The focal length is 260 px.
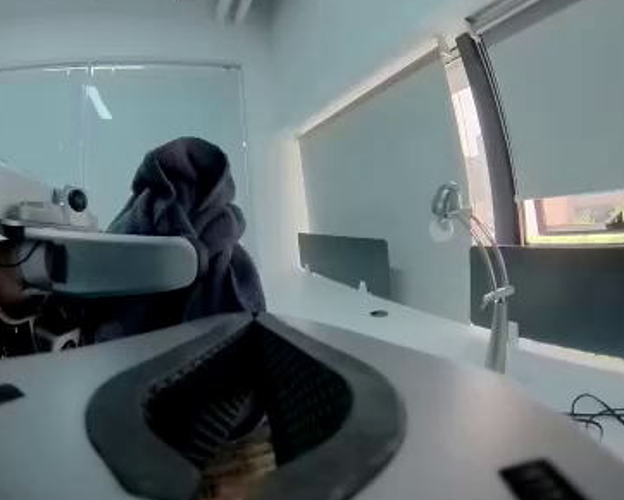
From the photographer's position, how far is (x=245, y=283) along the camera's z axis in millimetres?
137

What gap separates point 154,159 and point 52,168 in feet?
6.59

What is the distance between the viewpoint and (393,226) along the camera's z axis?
1.24 meters

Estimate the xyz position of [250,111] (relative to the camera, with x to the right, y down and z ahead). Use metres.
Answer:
(-0.458, -1.076, 1.791)

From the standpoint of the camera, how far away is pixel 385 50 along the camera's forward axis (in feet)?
2.90

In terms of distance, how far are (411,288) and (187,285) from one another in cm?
121.1

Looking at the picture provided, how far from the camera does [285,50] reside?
1.59m

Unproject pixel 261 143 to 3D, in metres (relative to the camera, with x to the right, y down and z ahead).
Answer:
(-0.380, -0.813, 1.861)

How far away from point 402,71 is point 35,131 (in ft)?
7.70

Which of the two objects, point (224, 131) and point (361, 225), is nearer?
point (361, 225)

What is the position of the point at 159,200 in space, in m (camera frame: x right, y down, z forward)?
(-0.083, -0.024, 0.125)

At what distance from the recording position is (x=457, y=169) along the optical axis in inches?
35.64

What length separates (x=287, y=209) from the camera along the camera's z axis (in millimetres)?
1998

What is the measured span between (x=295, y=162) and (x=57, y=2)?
8.278 feet

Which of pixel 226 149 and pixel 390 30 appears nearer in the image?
pixel 390 30

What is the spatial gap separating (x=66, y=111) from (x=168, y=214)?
2117 mm

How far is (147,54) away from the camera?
133.8cm

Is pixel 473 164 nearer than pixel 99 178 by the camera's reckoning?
Yes

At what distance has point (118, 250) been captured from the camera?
99mm

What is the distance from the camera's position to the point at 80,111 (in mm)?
1195

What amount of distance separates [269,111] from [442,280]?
1.70 meters
